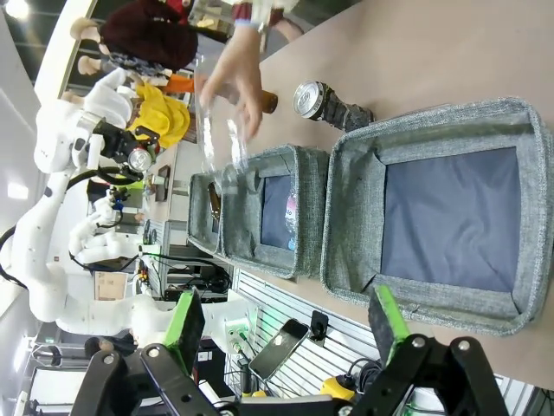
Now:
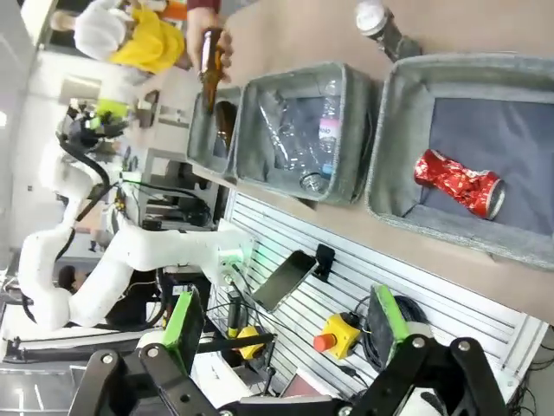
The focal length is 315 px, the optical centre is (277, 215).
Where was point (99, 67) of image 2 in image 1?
hidden
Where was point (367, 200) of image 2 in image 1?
[322, 277]
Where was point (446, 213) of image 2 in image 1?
[404, 281]
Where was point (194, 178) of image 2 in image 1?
hidden
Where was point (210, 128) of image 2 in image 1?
[207, 207]
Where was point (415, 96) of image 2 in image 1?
[367, 166]
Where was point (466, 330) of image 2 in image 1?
hidden
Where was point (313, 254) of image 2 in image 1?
[307, 321]
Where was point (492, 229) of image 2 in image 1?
[449, 293]
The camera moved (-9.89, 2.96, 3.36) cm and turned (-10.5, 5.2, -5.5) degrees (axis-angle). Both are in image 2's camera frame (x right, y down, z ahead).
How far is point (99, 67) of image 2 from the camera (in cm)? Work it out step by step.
Same point in image 1: hidden, so can't triangulate
Depth ≈ 445.4 cm
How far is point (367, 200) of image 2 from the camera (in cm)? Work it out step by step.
Same point in image 1: (322, 277)
Lens distortion: small
Corrected for the turn = (322, 277) rotated by (10.5, -5.2, 5.5) degrees = (289, 221)
Parallax in x = 289 − 367 = -78 px
Pixels from centre = 289 − 277 = 12 px
Depth = (focal length × move right − pixels from centre × move ahead) ÷ parallax = (315 × (-9.89) − 12 × 3.36) ÷ (-78) = (-3115.35 − 40.32) ÷ (-78) = -3155.67 ÷ (-78) = 40.5 cm
